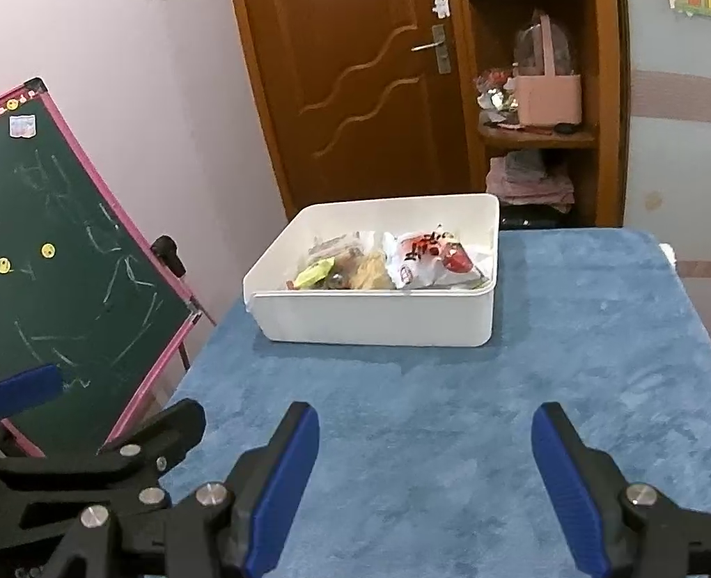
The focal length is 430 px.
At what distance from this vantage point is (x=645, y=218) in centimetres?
90.4

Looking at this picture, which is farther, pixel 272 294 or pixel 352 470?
pixel 272 294

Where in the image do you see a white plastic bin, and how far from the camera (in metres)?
(375, 317), 0.474 metres

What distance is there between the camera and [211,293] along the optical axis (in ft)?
4.814

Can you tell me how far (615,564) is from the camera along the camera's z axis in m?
0.056

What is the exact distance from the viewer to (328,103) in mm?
1620

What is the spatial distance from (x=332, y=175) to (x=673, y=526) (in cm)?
183.9

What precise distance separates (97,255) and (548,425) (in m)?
0.889

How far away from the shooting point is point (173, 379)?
123.4 cm

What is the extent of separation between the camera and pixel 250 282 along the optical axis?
550 millimetres

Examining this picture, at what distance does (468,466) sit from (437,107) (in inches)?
57.36

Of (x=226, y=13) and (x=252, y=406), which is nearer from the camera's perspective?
(x=252, y=406)

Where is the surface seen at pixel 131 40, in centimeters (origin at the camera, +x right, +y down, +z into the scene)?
(-71.0, -73.7, 100.2)

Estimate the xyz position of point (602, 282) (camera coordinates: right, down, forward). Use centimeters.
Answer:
(32.6, -1.0, 50.0)

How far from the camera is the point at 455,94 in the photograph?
1.457 meters

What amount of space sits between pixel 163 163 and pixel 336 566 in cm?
126.0

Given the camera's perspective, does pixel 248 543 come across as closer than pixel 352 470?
Yes

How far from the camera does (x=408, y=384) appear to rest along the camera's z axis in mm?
444
